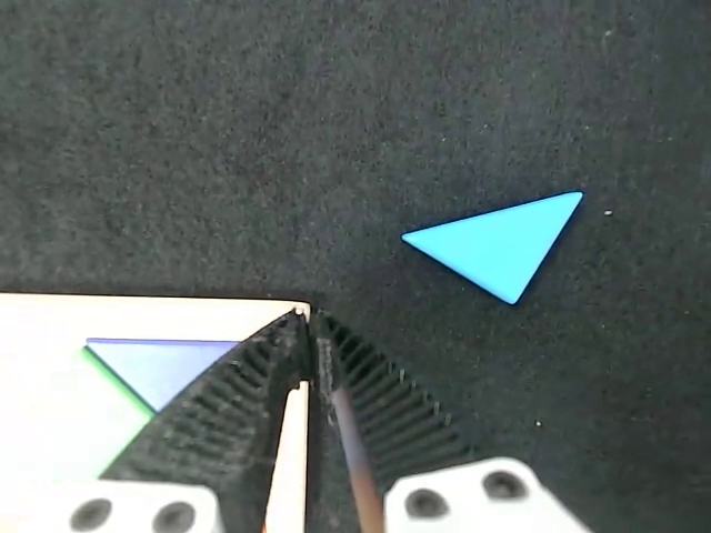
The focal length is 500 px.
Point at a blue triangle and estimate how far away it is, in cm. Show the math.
Position in the image: (497, 249)
Edge pixels: (491, 213), (514, 302)
Span in the image = sqrt((514 - 491)**2 + (302 - 213)**2) = 92 px
True span ~ 2.5 cm
Distance = focal length * true span / span in the image = 500 * 2.5 / 92 = 13.6 cm
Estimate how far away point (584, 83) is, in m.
0.134
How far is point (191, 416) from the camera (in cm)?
9.1
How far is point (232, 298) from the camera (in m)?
0.143
